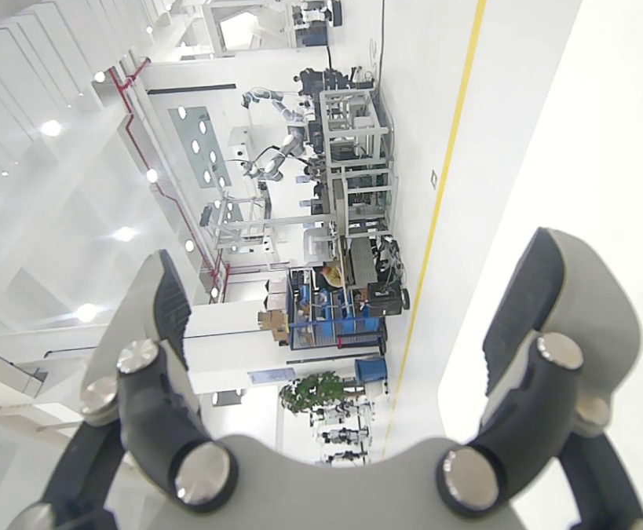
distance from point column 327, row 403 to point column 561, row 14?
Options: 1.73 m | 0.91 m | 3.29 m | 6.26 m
6.26 m
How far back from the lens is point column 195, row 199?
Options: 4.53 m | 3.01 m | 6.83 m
6.83 m
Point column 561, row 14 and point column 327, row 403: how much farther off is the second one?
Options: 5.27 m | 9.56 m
5.27 m
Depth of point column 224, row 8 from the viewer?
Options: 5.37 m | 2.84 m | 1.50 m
5.37 m
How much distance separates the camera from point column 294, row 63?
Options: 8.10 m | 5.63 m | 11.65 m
5.63 m
